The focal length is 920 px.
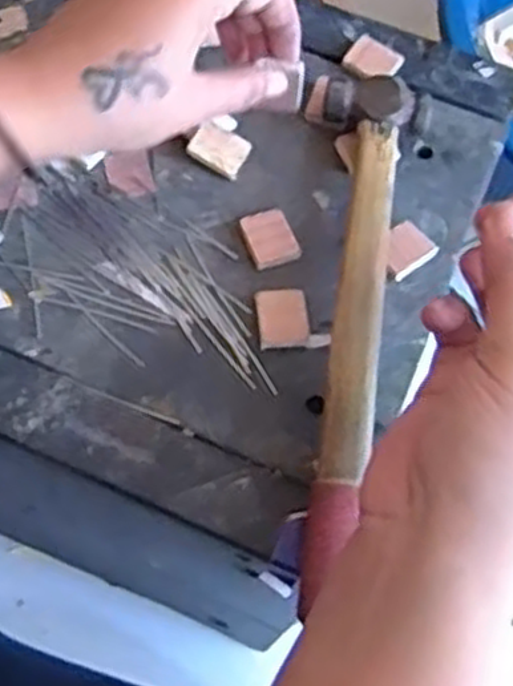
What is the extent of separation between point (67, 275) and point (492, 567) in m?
0.216

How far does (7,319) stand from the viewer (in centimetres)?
37.5

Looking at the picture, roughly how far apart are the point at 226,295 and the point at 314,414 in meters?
0.063

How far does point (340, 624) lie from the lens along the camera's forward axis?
0.267 m

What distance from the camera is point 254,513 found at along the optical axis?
1.154 ft

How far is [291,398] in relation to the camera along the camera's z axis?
37.4 cm

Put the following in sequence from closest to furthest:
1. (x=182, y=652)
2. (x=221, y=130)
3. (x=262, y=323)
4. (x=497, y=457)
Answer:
(x=497, y=457) < (x=262, y=323) < (x=221, y=130) < (x=182, y=652)

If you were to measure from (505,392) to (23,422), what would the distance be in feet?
0.622

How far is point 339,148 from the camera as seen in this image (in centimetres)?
43.3

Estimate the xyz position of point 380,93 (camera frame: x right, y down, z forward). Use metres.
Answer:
(0.055, -0.112, 0.420)

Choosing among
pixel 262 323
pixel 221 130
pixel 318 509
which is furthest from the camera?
pixel 221 130

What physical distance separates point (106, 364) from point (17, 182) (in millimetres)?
97

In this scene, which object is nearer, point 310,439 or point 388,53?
point 310,439

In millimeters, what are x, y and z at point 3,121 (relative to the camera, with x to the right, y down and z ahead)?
(-93, -81, 330)

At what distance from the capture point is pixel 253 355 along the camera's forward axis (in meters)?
0.380

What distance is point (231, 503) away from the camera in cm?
35.2

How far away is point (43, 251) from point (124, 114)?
80 mm

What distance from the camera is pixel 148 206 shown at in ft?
1.338

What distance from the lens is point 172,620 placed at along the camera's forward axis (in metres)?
0.518

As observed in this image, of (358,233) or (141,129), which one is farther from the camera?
(358,233)

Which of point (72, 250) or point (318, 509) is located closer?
point (318, 509)

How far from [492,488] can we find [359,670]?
0.061 metres

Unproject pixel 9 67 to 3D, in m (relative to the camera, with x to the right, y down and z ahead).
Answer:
(-0.090, -0.101, 0.332)
